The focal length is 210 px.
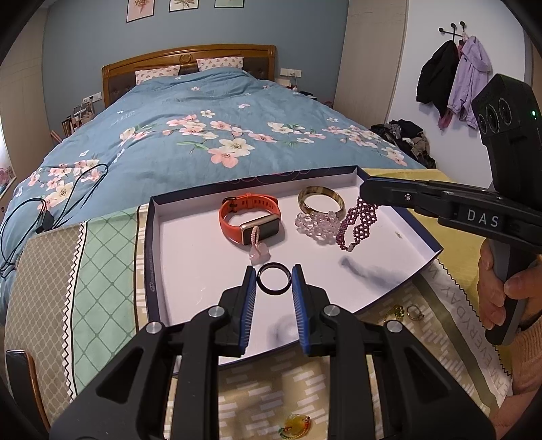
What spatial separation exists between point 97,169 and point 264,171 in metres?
0.579

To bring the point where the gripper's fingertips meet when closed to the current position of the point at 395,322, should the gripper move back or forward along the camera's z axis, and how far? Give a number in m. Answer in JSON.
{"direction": "back", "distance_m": 0.064}

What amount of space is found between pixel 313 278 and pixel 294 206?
0.103 m

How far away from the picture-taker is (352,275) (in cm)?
19.4

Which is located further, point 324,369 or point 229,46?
point 229,46

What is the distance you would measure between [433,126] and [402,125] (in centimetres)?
28.1

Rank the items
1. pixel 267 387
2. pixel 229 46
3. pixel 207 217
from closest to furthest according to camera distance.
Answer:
pixel 267 387 < pixel 207 217 < pixel 229 46

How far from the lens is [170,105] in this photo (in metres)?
0.773

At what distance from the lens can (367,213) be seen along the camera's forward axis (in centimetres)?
15.7

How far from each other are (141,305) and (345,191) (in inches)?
11.80

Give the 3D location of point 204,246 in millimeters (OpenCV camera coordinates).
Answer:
(-70, 28, 205)

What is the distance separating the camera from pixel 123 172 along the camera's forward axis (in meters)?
0.380

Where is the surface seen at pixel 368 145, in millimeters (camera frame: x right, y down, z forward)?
(379, -291, 728)

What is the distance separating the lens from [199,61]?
144.8 cm

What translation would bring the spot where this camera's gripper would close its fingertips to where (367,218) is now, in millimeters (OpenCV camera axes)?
(78, -35, 28)

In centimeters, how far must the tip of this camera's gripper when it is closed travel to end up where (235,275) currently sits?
6.6

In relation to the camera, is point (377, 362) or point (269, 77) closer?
point (377, 362)

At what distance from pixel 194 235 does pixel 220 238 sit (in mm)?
30

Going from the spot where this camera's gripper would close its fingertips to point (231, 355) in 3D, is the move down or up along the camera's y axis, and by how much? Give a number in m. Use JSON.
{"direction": "down", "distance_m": 0.018}

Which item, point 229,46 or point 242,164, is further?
point 229,46

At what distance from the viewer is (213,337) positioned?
6.7cm

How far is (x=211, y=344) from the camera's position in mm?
62

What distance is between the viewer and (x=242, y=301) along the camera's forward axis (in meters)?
0.089

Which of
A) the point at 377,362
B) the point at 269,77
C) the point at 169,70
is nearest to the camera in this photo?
the point at 377,362

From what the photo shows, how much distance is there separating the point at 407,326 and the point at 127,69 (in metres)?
2.423

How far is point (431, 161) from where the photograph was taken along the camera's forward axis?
4.135 ft

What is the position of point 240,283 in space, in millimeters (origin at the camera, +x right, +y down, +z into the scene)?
(-29, 58, 179)
